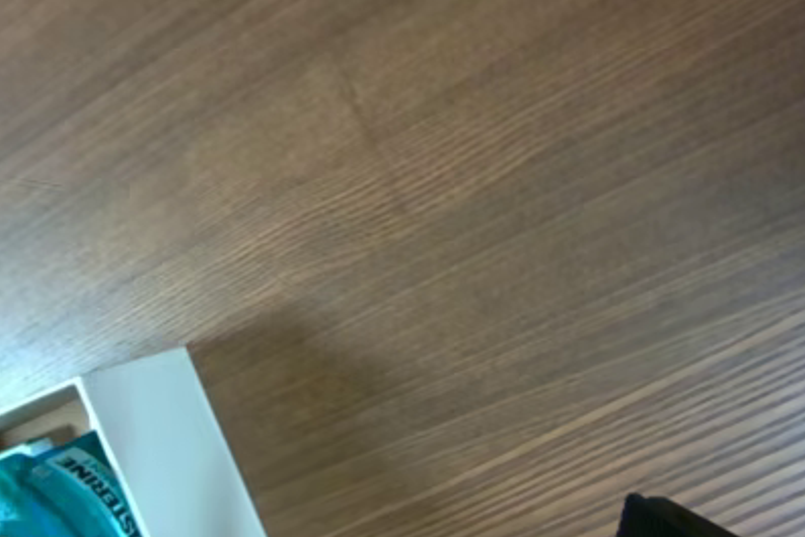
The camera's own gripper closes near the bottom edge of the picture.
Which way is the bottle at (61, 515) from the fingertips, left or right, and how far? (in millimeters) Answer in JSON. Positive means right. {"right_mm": -95}
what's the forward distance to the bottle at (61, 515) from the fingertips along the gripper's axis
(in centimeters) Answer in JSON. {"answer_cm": 11.0}
